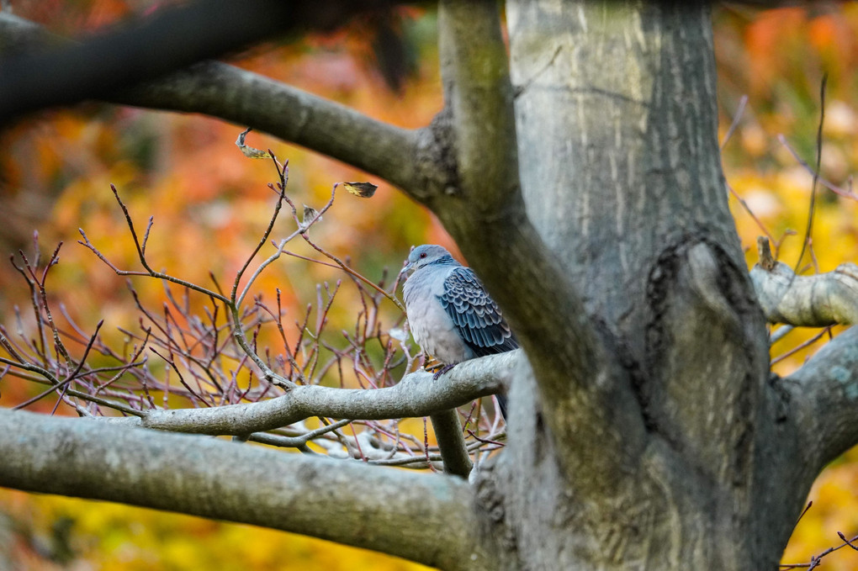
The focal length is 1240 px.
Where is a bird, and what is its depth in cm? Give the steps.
Position in the image: (452, 311)
Endpoints: (412, 251), (505, 418)
Size in the image = sqrt((505 - 412)**2 + (418 - 251)**2) = 191 px
Physical size ~ 32.1 cm
Distance = focal length * physical size / size in the image = 1240 * 32.1 / 191 = 208.4 cm
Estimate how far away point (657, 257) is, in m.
1.29
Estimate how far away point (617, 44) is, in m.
1.32
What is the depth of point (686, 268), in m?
1.28
